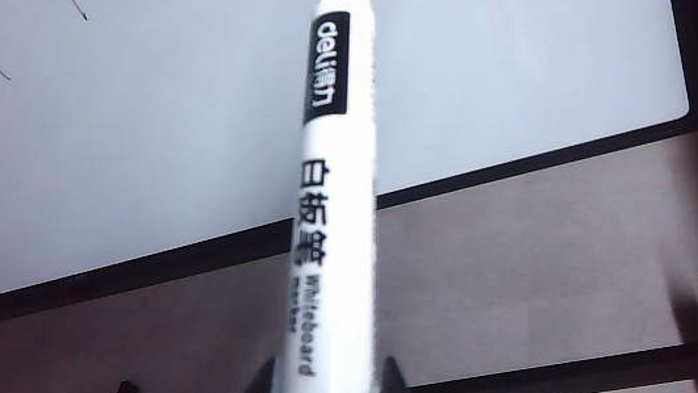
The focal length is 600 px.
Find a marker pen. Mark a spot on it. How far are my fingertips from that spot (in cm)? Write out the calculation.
Where the fingertips would meet: pixel (332, 370), depth ~ 9.6 cm
Marker pen: pixel (326, 363), depth ~ 9.0 cm
Forward = object depth - fingertip depth = 9.0 - 9.6 = -0.6 cm
Right of the fingertips ~ 0.0 cm
Down from the fingertips ~ -0.3 cm
Total distance = sqrt(forward**2 + right**2 + down**2) = sqrt((-0.6)**2 + 0.0**2 + (-0.3)**2) = 0.7 cm
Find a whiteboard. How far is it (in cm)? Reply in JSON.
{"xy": [137, 136], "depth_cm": 50.2}
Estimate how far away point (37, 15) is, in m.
0.43
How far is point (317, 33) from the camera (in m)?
0.13
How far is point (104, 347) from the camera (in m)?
1.68
